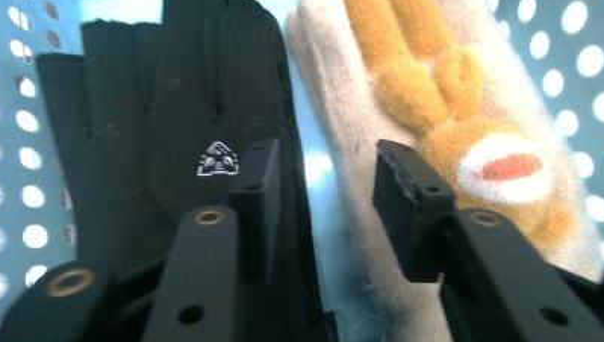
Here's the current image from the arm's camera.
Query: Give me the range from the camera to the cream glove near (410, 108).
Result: Approx. 10.4 centimetres.
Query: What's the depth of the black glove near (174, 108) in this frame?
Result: Approx. 12.1 centimetres.
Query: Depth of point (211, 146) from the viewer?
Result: Approx. 12.0 centimetres.
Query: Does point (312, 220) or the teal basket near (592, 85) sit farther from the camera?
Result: Point (312, 220).
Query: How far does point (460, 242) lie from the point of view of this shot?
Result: Approx. 6.6 centimetres.
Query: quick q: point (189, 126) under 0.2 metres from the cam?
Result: Yep.
